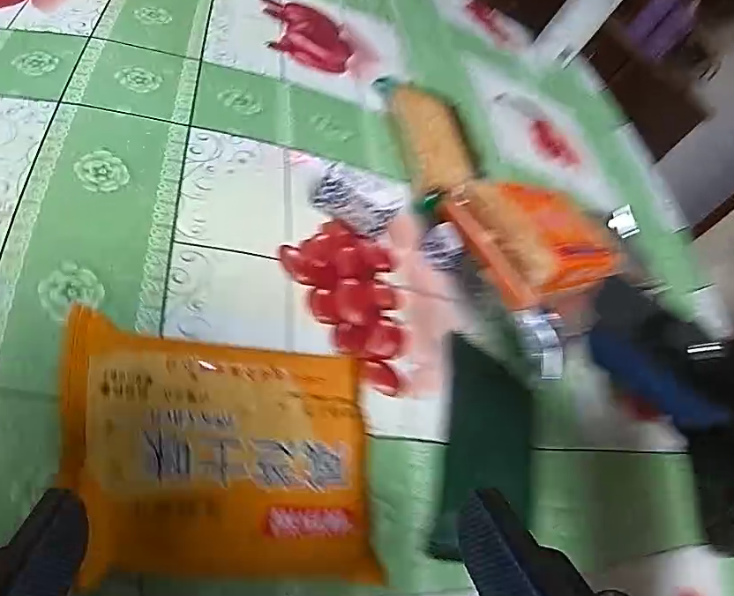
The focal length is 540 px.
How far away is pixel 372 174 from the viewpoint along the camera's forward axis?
0.878 feet

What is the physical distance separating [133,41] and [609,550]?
344mm

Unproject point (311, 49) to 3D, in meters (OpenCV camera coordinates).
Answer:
(-0.029, -0.154, 0.313)

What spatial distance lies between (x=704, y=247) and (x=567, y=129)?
3.166ft

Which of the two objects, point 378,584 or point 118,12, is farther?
point 118,12

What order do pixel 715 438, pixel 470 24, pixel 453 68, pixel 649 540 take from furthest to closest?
pixel 470 24, pixel 453 68, pixel 649 540, pixel 715 438

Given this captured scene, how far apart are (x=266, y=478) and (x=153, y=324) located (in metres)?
0.063

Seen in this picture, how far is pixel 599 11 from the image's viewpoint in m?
0.474

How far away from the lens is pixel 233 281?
19.4 centimetres

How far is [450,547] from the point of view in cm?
17.9

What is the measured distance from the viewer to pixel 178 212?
19.8 cm

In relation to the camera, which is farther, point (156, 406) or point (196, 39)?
point (196, 39)

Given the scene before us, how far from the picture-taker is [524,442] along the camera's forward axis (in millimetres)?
224

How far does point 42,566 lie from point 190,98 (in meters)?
0.218

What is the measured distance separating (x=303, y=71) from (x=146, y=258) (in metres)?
0.167

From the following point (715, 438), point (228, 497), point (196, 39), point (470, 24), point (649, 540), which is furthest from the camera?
point (470, 24)

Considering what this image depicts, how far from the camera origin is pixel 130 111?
21.5 centimetres

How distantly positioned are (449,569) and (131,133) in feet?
0.701

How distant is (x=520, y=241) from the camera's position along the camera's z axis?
0.217m

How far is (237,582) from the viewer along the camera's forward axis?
0.458ft

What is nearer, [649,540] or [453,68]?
[649,540]

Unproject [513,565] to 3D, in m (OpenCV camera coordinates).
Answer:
(0.028, 0.046, 0.086)

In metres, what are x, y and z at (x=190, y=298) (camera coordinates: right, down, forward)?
(-0.061, 0.000, 0.181)
